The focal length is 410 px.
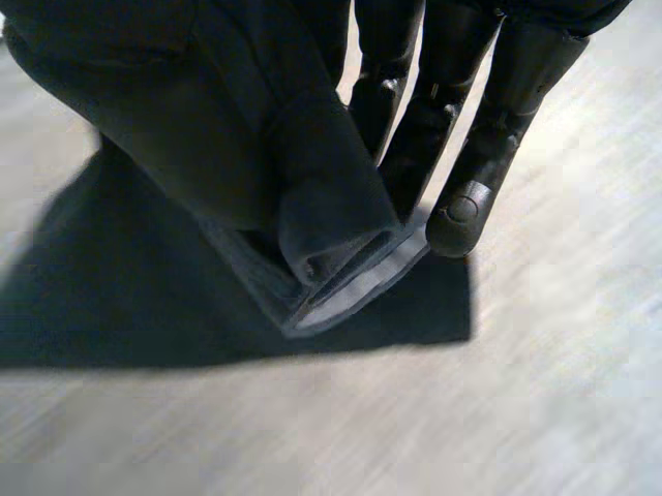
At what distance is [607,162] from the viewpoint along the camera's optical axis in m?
0.676

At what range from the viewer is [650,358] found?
1.852 feet

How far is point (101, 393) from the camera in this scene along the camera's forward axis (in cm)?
51.5

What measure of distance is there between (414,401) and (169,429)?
12.34 inches

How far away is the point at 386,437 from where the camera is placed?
0.515 meters

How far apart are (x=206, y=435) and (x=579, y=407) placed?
0.489 meters

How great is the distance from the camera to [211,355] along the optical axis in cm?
54.0

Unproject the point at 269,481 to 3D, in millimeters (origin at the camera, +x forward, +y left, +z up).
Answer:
(491, 70, -287)

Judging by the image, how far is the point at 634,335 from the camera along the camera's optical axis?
575 millimetres

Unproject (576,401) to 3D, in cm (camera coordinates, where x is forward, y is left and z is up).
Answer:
(54.0, -33.4, -21.0)

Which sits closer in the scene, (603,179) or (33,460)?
(33,460)

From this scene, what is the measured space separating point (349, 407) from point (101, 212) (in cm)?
45.2

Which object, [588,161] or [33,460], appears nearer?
[33,460]

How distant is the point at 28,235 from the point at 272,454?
46.2 cm

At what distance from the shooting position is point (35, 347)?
529mm

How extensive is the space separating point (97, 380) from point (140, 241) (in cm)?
19.5

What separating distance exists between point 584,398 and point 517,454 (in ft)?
0.404

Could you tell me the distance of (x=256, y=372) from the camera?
53.5cm

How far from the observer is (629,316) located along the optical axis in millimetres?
584

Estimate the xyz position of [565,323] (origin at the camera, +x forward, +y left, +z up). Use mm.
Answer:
(577, -339, -113)
